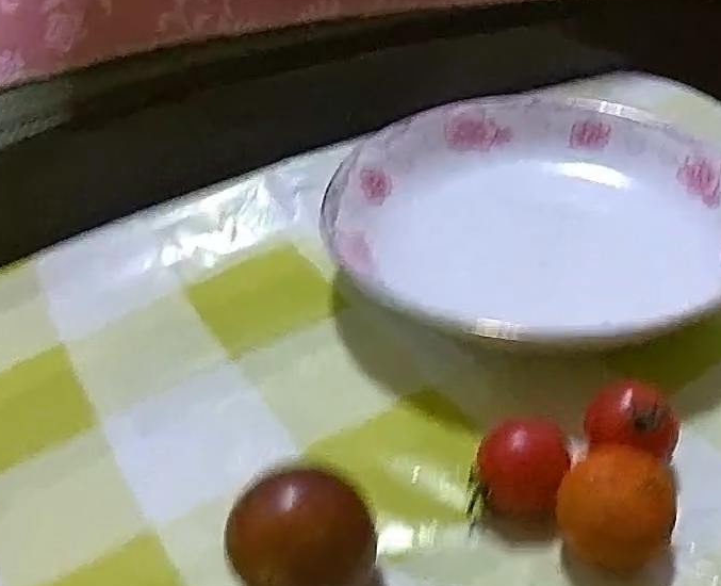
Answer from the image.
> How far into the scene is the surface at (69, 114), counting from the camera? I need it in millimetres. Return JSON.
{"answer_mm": 374}
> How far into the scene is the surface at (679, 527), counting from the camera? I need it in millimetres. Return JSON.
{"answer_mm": 218}
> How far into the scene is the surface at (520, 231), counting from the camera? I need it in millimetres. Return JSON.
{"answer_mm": 338}
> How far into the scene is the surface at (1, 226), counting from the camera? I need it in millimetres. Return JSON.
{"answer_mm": 365}
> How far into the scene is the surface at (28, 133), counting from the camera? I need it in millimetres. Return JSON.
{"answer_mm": 368}
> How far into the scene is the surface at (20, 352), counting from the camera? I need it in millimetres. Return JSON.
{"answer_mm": 314}
